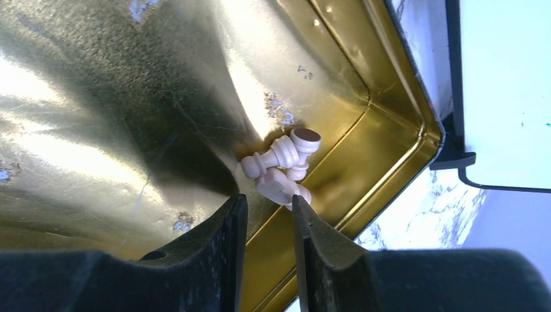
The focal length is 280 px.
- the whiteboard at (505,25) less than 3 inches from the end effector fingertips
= no
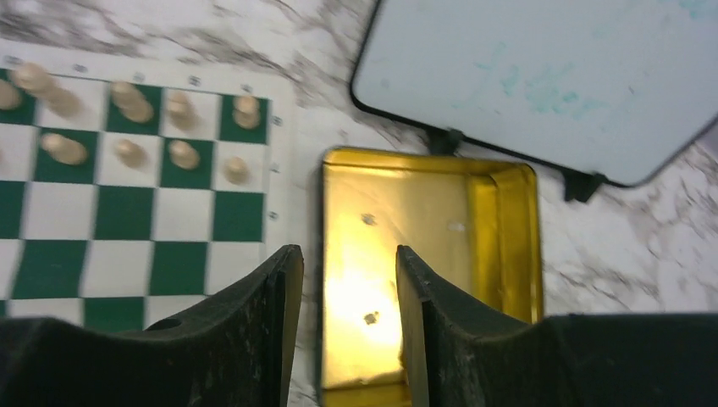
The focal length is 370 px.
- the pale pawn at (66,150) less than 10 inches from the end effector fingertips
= yes
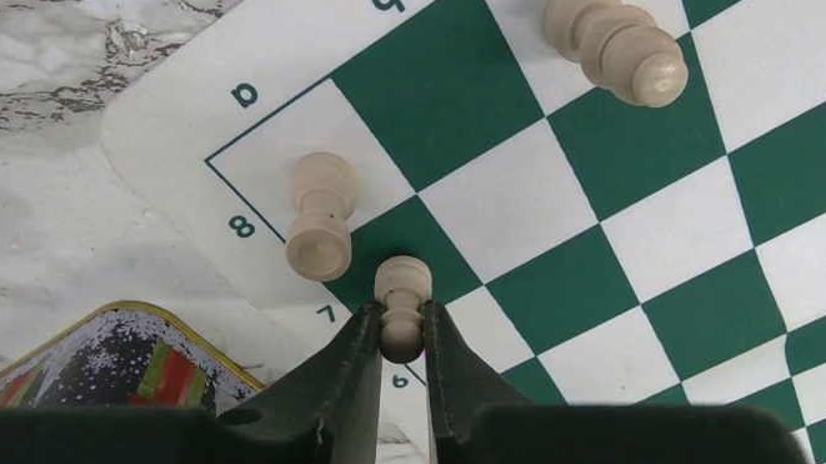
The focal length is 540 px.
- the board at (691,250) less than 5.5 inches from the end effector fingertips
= yes
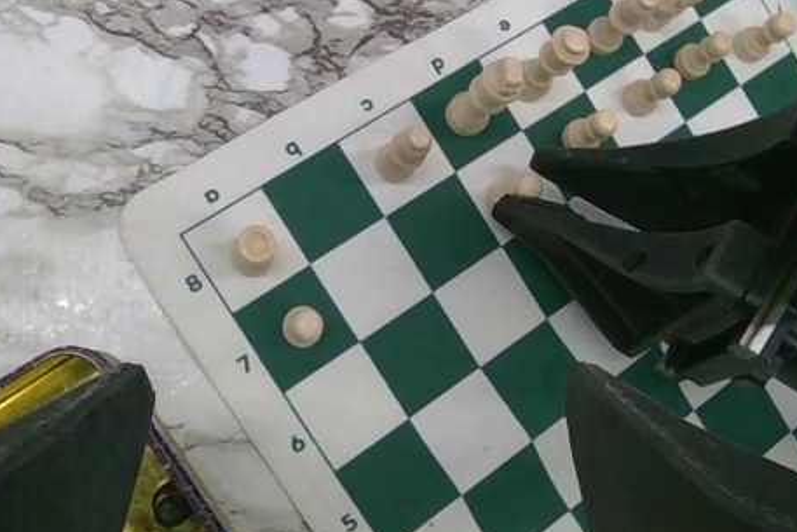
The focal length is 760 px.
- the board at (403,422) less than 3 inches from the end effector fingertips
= no
